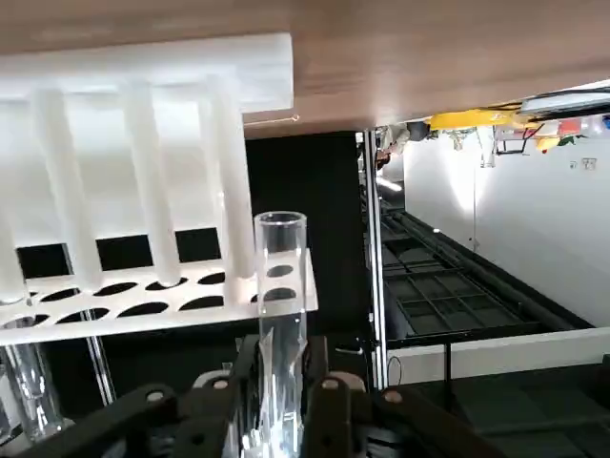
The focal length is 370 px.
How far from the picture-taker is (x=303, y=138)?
1360 mm

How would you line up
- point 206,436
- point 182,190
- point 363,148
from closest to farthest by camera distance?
1. point 206,436
2. point 182,190
3. point 363,148

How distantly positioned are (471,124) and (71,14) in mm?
760

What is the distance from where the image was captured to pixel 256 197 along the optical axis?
139.9 centimetres

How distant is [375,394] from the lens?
10.5cm

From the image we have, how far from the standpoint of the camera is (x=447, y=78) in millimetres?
231

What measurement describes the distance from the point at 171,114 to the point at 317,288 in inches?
53.88

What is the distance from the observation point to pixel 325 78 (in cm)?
18.4

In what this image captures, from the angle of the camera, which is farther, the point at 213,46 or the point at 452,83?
the point at 452,83

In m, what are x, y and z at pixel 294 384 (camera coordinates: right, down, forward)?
(-0.005, 0.056, 0.139)

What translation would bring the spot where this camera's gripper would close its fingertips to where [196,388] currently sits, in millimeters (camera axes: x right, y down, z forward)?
(-24, -6, -49)

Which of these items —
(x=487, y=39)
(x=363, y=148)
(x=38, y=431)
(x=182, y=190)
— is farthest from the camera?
(x=363, y=148)

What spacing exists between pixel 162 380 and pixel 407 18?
1722mm

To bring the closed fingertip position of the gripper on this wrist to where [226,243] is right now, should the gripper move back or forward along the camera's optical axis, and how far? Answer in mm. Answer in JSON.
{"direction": "back", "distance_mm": 26}

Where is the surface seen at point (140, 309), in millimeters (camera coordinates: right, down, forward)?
(-77, 35, 170)

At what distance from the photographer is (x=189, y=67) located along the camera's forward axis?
0.106 m

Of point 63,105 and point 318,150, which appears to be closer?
point 63,105

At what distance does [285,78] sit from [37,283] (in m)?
0.186

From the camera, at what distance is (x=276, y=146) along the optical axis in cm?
136.2

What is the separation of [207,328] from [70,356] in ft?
1.809

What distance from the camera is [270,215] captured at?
13.1 cm

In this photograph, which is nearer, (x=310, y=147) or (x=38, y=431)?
(x=38, y=431)

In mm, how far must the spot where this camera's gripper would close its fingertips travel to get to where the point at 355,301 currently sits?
1376

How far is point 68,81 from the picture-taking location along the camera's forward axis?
0.108 meters

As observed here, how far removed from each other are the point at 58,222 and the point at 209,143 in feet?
0.313

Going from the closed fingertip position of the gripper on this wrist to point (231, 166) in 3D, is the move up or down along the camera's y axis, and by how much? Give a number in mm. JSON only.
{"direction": "up", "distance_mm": 72}

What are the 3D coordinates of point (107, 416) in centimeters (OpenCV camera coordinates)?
(-5.1, 4.7, 9.4)
